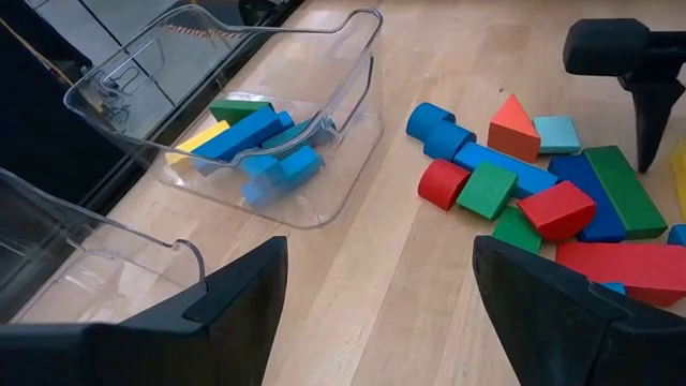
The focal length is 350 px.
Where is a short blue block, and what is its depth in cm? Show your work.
Position in the image: (430, 114)
Edge pixels: (421, 140), (438, 107)
Size in the image = sqrt((438 - 421)**2 + (140 - 107)**2) = 37 px
Real size ~ 3.3 cm
Distance = focal length * real size / size in the image = 350 * 3.3 / 37 = 31.2 cm
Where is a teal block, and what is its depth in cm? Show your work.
Position in the image: (555, 129)
Edge pixels: (541, 138), (575, 130)
Size in the image = sqrt((575 - 541)**2 + (138 - 130)**2) = 35 px
Real size ~ 2.7 cm
Distance = focal length * real size / size in the image = 350 * 2.7 / 35 = 27.0 cm
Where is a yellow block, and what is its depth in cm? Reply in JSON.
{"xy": [215, 130], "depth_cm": 36.3}
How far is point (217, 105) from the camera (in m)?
0.37
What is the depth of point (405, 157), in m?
0.31
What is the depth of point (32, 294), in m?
0.30
